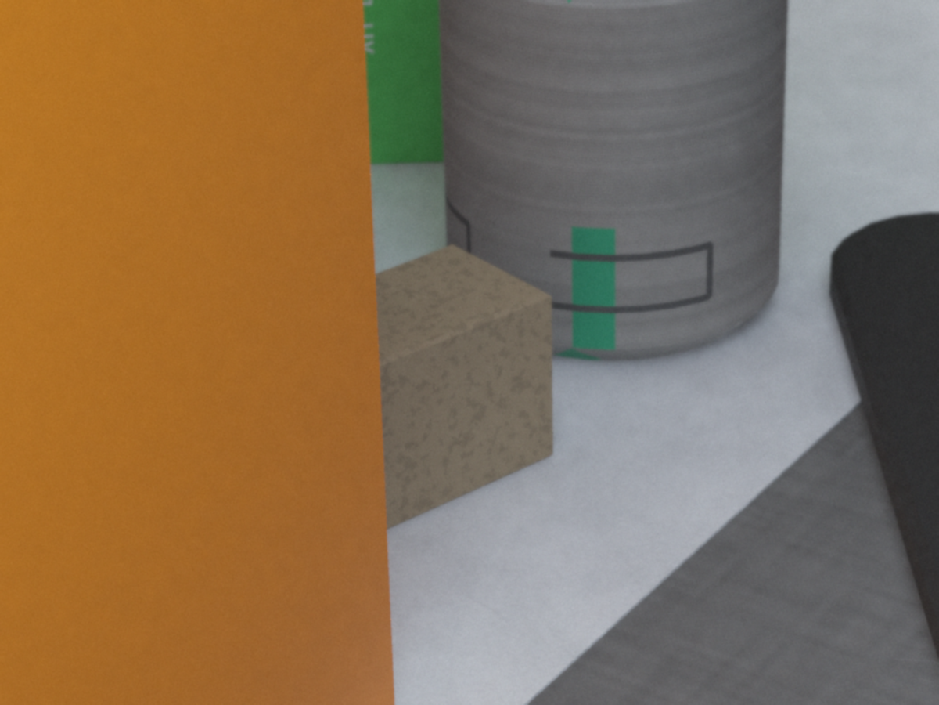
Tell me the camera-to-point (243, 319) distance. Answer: ~15 in
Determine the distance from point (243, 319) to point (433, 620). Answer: ~5 in
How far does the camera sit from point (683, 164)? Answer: ~22 in
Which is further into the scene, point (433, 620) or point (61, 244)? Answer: point (433, 620)
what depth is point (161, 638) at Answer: ~15 in
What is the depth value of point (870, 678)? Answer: ~19 in
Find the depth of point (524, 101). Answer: ~22 in
